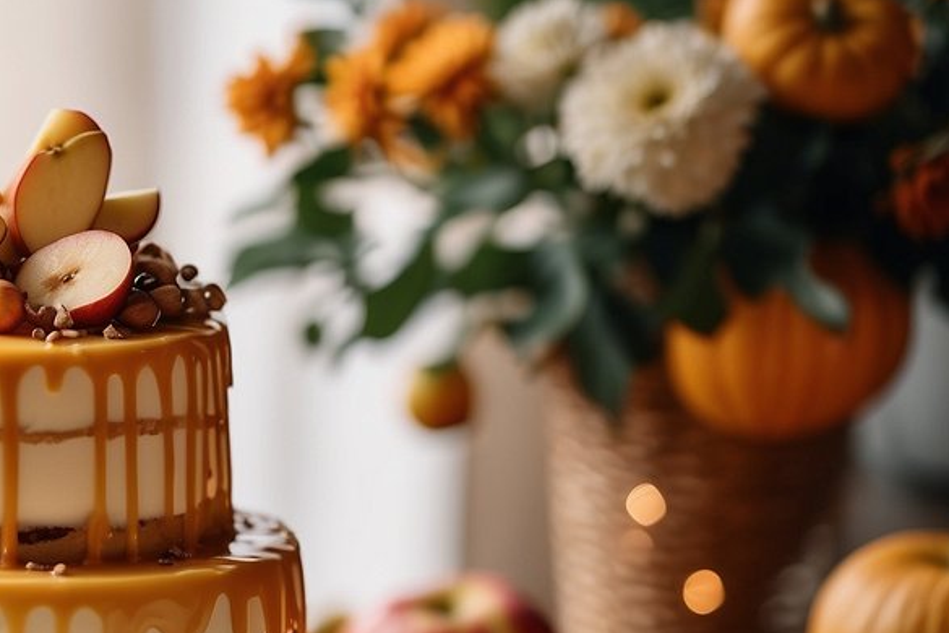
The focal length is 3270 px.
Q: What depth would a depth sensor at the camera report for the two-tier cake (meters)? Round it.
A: 1.0
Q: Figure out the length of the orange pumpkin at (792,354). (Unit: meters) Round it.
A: 0.1
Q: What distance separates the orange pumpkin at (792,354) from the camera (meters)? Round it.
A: 1.4
